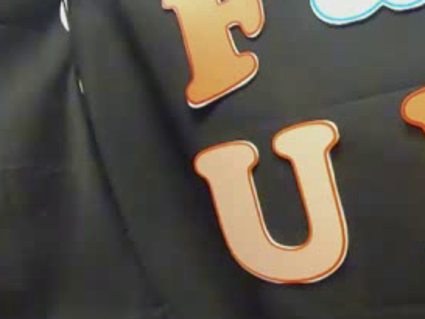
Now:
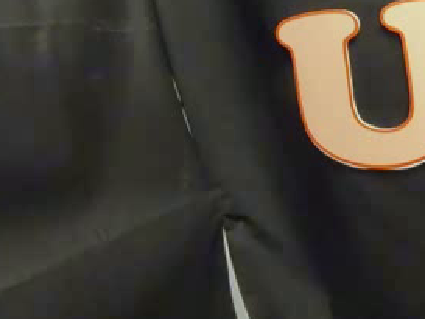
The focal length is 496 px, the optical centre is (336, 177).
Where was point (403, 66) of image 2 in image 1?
[298, 189]
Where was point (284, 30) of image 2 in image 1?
[200, 162]
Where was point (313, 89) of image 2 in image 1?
[230, 215]
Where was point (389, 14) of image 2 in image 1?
[280, 142]
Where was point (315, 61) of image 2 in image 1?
[227, 189]
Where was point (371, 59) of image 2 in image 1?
[272, 185]
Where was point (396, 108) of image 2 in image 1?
[298, 227]
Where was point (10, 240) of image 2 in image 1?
out of view
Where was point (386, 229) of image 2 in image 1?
out of view
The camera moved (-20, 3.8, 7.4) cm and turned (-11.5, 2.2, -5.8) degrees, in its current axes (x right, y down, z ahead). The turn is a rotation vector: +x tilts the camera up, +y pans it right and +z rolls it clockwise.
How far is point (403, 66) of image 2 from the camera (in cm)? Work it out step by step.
In image 1: (298, 189)
Lens distortion: too large to triangulate
Estimated depth ≈ 78.2 cm
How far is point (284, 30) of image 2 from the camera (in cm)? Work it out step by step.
In image 1: (200, 162)
Lens distortion: too large to triangulate
Estimated depth ≈ 85.2 cm
